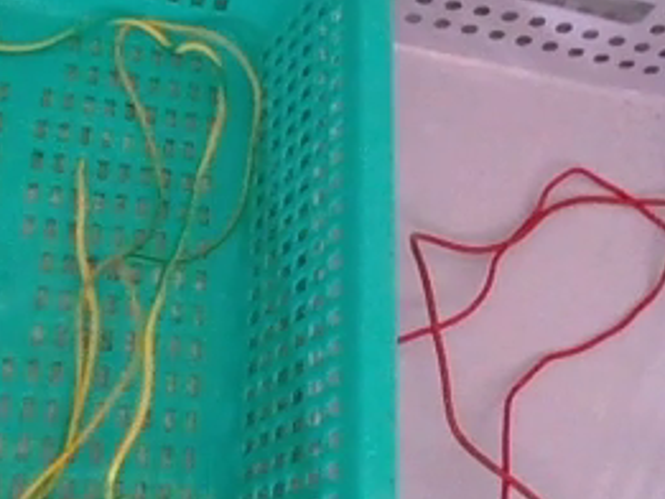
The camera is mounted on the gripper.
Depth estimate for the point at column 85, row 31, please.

45.5 centimeters.

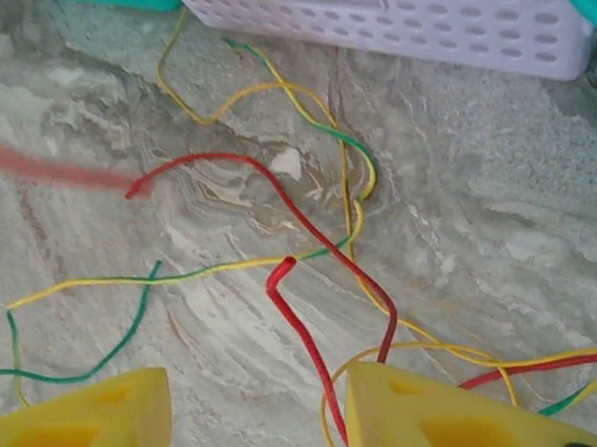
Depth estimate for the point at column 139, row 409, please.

7.5 centimeters.

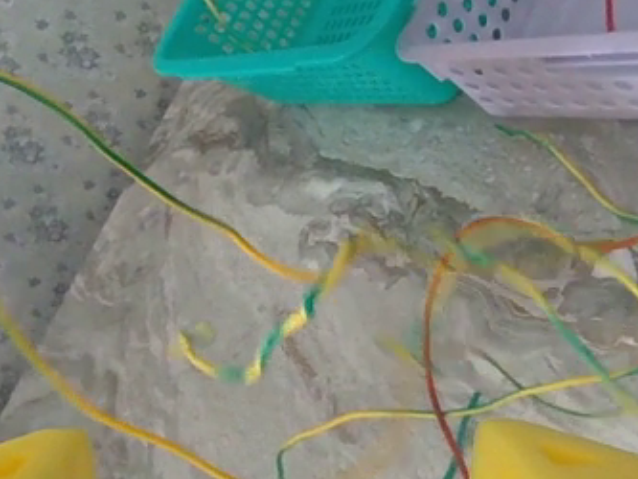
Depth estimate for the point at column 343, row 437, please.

41.8 centimeters.

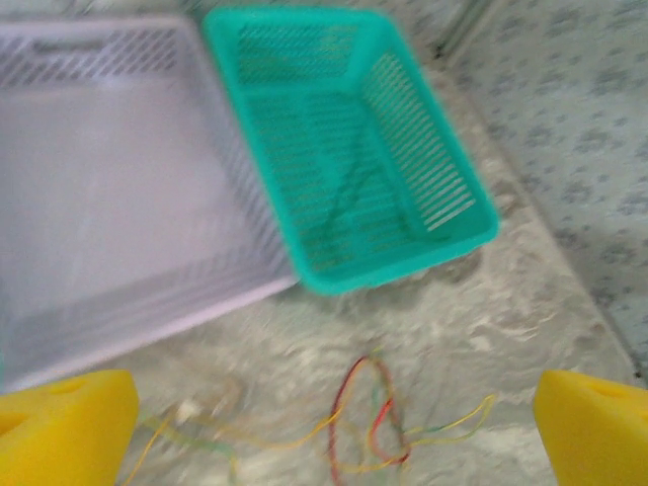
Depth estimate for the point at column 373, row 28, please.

53.8 centimeters.

